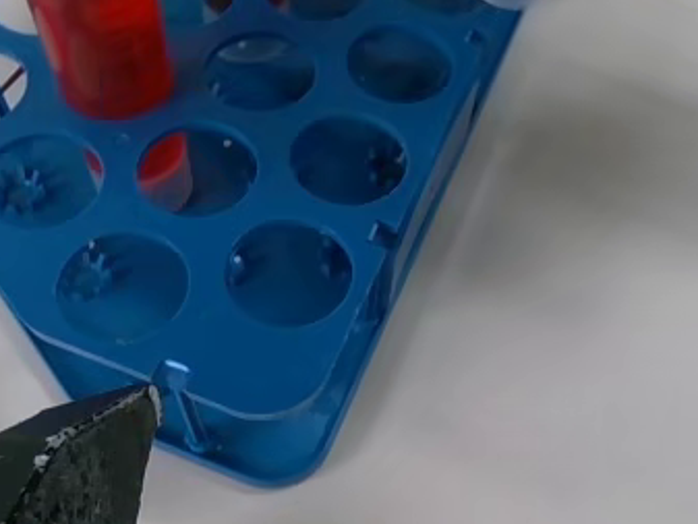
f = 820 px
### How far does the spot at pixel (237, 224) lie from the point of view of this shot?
about 0.185 metres

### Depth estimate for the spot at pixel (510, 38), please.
about 0.285 metres

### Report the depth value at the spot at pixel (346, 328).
about 0.170 metres

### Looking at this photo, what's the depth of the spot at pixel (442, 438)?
about 0.211 metres

